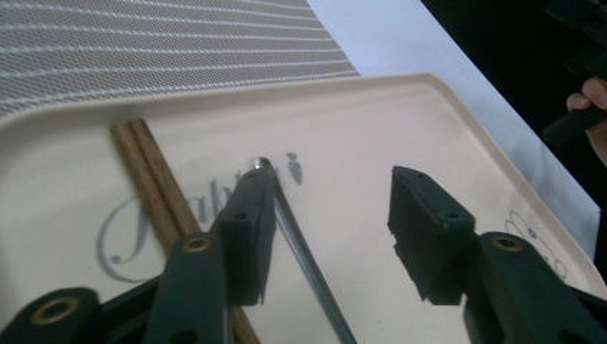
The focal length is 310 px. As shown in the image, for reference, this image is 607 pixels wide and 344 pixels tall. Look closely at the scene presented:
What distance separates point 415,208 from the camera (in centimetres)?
8.1

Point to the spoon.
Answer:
[304,254]

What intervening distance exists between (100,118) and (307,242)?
102 millimetres

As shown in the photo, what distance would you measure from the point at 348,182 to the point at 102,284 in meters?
0.131

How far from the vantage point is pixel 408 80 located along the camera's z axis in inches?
11.88

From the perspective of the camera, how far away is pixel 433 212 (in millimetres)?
74

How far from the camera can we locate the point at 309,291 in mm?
137

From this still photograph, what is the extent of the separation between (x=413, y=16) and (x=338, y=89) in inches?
12.20

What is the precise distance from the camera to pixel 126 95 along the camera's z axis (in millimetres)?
142

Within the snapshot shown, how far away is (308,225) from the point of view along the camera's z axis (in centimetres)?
15.5

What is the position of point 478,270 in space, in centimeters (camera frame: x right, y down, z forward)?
(3.8, 2.1, 6.7)

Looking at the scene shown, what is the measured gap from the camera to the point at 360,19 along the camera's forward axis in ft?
1.113

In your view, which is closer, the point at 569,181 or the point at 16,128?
the point at 16,128

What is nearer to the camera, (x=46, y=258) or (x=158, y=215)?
(x=46, y=258)

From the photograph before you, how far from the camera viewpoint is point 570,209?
0.385 meters

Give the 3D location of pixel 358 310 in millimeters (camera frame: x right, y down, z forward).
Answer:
(26, 65, 145)

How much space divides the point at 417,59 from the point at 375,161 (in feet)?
0.721

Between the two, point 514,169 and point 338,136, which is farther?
point 514,169
